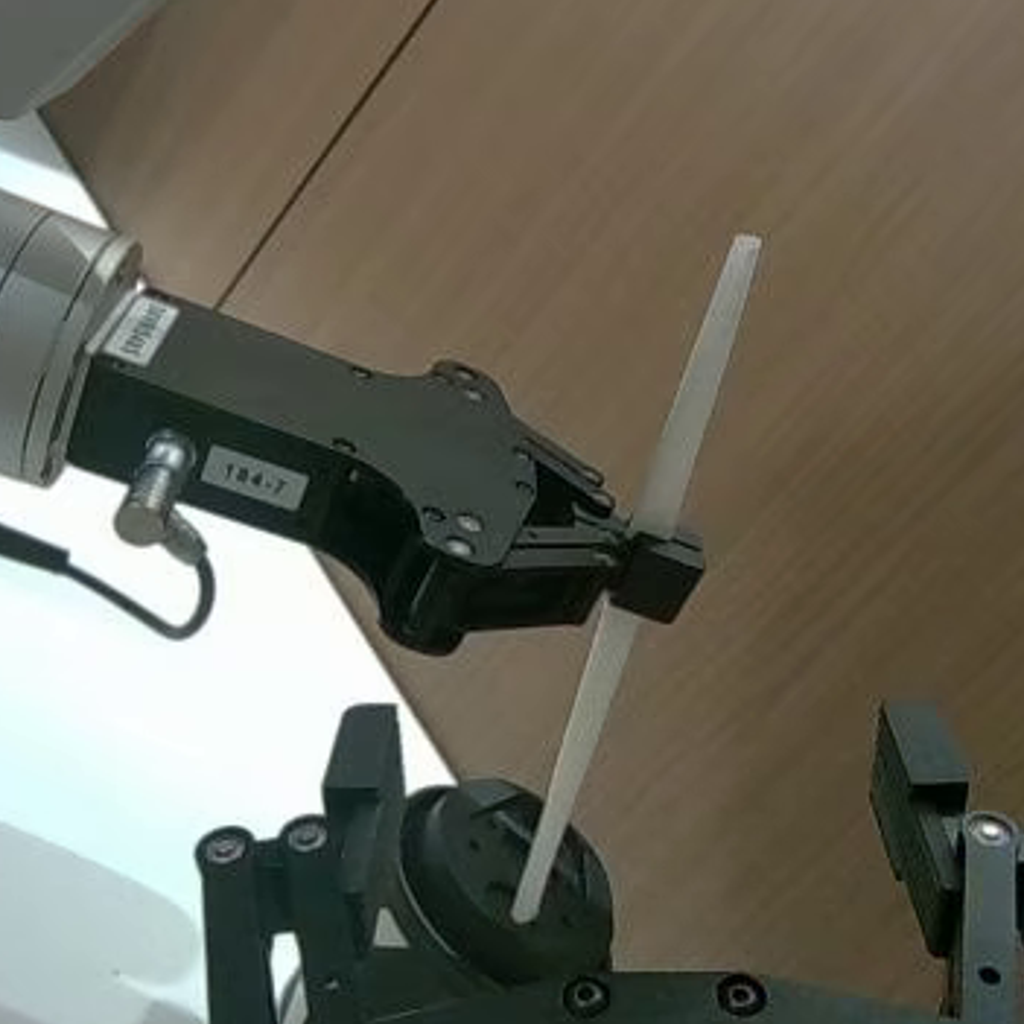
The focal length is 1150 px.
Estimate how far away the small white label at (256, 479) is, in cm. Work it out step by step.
Real size ≈ 2.1 cm
Opposite edges: (204, 462), (301, 494)
Size in the image = √((301 − 204)² + (494 − 462)²) = 102 px
Depth = focal length × real size / size in the image = 1150 × 2.1 / 102 = 23.7 cm
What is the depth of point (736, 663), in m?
0.518
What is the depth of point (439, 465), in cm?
25.2
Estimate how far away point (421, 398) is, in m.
0.273
